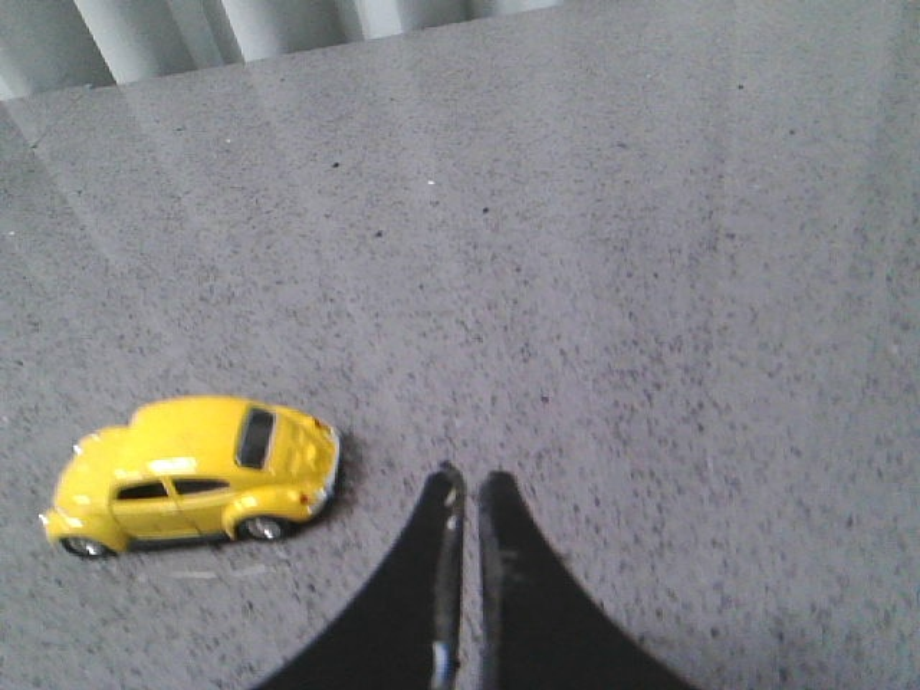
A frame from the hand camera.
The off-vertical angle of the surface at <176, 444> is 84°.
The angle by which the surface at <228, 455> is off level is 23°.
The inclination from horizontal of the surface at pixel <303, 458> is 43°.
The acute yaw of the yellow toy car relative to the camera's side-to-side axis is 3°.
